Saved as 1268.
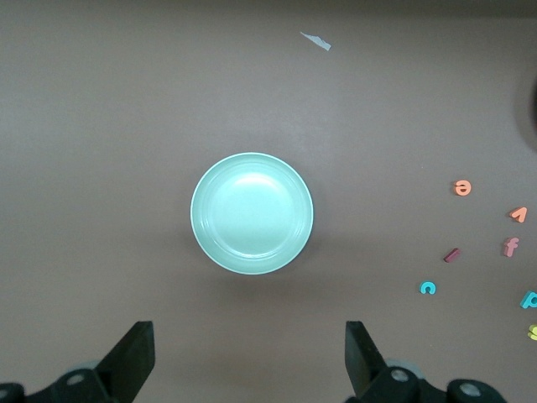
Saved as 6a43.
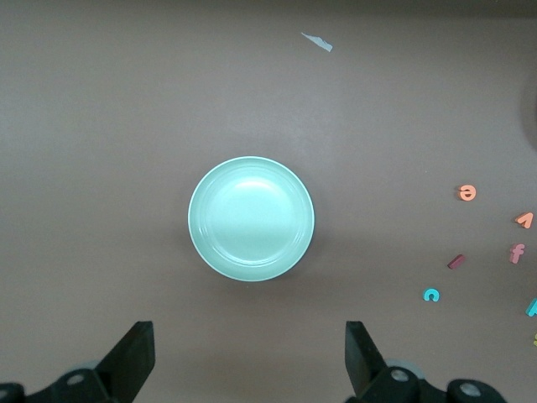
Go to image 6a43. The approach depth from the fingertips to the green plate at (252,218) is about 36.4 cm.
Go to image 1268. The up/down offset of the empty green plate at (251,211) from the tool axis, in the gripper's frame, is 1.8 cm up.
